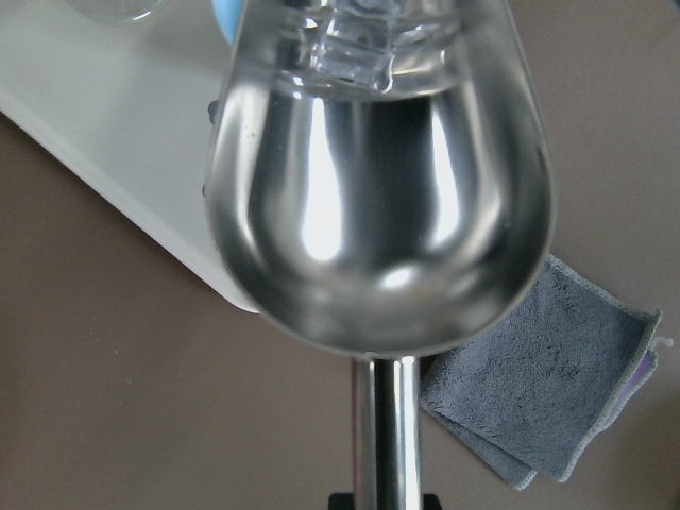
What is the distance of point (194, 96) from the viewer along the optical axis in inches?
11.24

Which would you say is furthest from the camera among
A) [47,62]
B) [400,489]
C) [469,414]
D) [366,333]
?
[469,414]

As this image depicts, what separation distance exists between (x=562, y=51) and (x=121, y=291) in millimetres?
310

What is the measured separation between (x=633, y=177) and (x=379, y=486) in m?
0.31

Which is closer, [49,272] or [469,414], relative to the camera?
[49,272]

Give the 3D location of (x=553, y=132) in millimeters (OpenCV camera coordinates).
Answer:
(135, -77, 314)

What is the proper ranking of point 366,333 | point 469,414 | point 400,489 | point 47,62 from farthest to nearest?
1. point 469,414
2. point 47,62
3. point 366,333
4. point 400,489

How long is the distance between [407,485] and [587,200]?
0.917ft

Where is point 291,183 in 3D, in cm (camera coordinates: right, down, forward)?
(-1.4, -2.0, 14.0)

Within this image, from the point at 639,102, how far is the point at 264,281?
301mm

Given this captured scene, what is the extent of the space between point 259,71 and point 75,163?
0.18 meters

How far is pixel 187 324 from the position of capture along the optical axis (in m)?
0.30

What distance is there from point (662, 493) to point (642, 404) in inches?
2.73

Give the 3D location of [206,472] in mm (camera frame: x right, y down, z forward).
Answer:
(-84, 136, 306)

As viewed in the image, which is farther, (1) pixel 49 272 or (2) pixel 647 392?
(2) pixel 647 392

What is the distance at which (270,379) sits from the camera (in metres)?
0.31

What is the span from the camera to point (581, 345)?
0.32m

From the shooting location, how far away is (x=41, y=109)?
27.6cm

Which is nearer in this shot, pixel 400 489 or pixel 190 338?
pixel 400 489

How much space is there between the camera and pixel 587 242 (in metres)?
0.32

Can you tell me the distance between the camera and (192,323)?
0.30 metres

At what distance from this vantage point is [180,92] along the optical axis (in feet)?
0.93

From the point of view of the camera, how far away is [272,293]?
0.14 m
